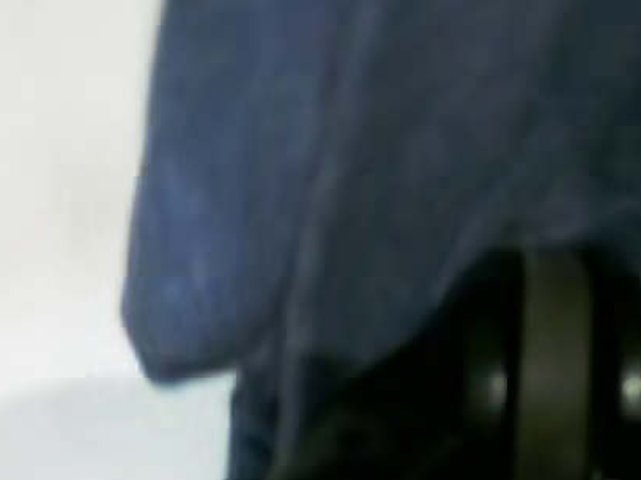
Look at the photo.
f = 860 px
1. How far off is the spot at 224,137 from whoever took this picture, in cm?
About 11.1 cm.
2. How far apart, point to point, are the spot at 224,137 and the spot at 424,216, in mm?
About 25 mm.
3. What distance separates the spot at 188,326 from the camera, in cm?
About 11.3 cm.
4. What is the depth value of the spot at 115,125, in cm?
About 11.4 cm.
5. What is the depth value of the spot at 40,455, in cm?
About 11.9 cm.
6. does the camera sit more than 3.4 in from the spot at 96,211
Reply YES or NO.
YES.
